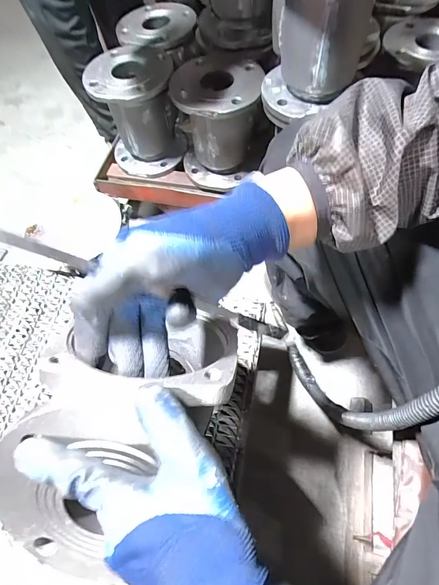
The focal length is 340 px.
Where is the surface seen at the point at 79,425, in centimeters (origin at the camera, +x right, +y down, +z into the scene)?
(-9.7, 9.2, 23.5)

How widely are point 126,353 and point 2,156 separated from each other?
1084mm

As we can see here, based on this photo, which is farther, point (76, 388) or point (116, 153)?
point (116, 153)

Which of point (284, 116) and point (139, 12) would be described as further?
point (139, 12)

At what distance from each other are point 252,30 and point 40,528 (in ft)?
2.80

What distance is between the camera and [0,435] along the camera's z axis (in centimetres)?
48.3

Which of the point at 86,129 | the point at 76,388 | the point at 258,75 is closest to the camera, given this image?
the point at 76,388

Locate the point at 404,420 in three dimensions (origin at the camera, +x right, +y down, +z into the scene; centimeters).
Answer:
(19.2, 13.3, 35.3)

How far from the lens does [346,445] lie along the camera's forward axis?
0.61m

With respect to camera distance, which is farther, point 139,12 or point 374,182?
point 139,12

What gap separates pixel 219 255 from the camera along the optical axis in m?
0.22

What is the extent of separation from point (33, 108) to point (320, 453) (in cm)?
134.9

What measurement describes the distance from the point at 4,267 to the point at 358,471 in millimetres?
717

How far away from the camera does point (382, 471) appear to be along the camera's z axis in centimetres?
60.1

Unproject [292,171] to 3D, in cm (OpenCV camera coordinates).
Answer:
(5.3, -8.8, 24.8)

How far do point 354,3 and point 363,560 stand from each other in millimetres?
780

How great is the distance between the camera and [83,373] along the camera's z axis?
24.5 centimetres

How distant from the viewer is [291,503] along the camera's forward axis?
592mm

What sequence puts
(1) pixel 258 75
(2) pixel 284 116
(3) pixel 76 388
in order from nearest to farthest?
1. (3) pixel 76 388
2. (2) pixel 284 116
3. (1) pixel 258 75

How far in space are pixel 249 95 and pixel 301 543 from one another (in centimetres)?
78.3

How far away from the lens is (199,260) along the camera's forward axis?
0.21 meters

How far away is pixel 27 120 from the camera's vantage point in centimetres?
113.1

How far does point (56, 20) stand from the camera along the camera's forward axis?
26.82 inches
